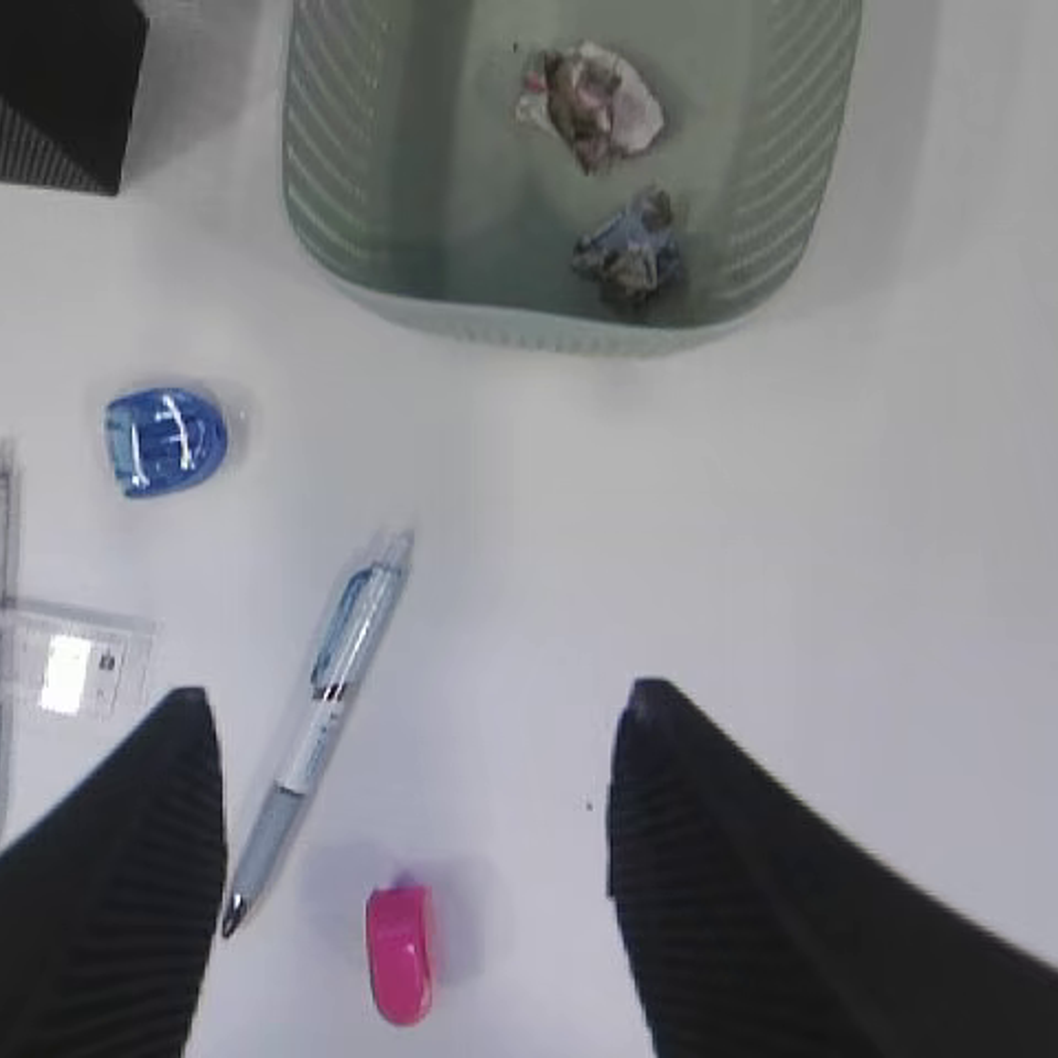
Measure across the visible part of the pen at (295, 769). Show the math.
Real span ≈ 14.7 cm
Endpoints: (224, 934), (395, 538)
Apparent span = √((395 − 224)² + (934 − 538)²) = 431 px
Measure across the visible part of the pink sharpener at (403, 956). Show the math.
Real span ≈ 1.9 cm
Endpoints: (369, 956), (430, 956)
Apparent span = 430 − 369 = 61 px
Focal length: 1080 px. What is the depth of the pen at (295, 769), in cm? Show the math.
Distance = focal length × real span / apparent span = 1080 × 14.7 / 431 = 36.8 cm
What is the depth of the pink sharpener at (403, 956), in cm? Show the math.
Distance = focal length × real span / apparent span = 1080 × 1.9 / 61 = 33.6 cm
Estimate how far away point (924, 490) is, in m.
0.367
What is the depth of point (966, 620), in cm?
36.1
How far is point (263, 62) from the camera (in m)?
0.406
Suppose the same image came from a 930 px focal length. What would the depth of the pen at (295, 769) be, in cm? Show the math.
Distance = focal length × real span / apparent span = 930 × 14.7 / 431 = 31.7 cm
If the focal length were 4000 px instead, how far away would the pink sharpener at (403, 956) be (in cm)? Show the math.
Distance = focal length × real span / apparent span = 4000 × 1.9 / 61 = 124.6 cm
